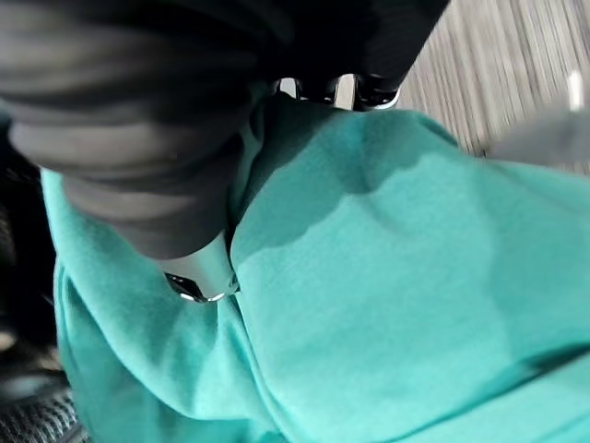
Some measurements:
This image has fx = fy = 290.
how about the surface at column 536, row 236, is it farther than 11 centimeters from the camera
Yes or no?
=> no
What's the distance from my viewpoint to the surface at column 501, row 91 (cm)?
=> 40.7
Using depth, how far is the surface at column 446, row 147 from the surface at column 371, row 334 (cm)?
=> 5.1
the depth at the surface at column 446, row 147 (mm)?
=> 71
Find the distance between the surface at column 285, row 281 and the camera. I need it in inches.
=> 3.2
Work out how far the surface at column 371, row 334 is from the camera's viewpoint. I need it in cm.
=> 7.8
